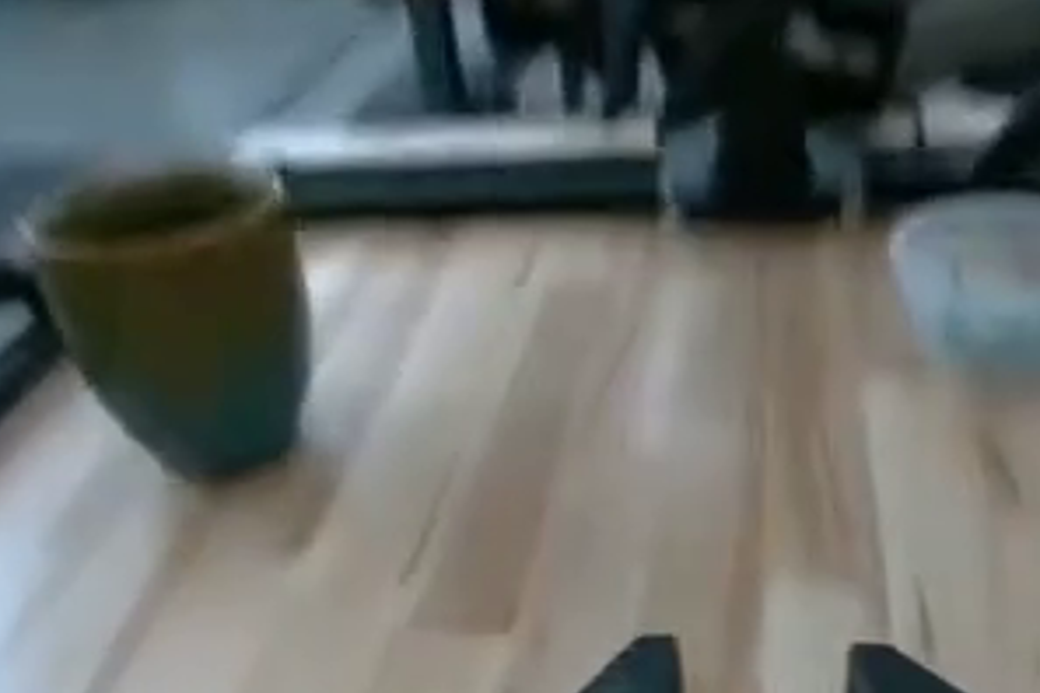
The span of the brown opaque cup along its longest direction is 5 in.
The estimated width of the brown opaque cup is 4 in.
